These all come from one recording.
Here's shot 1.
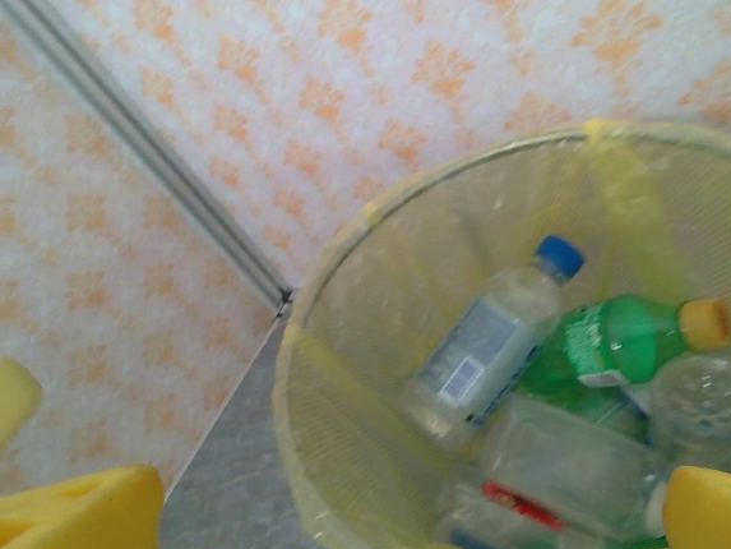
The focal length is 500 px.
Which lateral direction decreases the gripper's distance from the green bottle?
right
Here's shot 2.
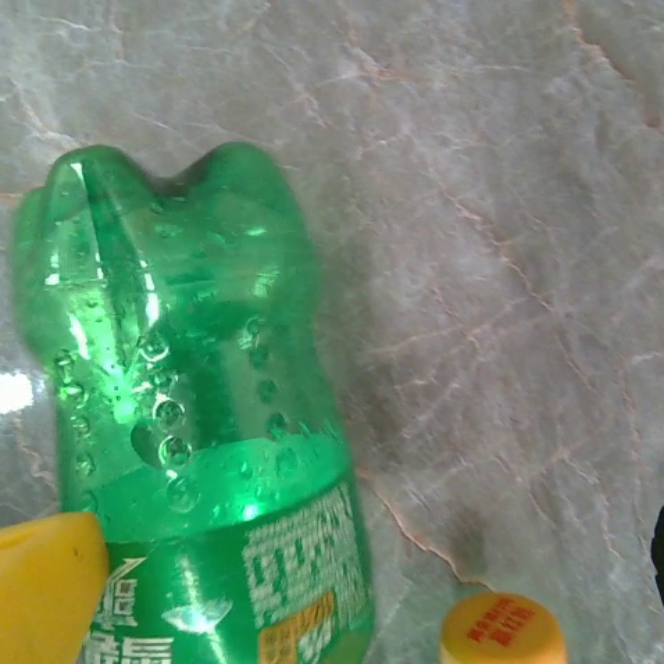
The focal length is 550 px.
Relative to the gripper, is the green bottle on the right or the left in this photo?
left
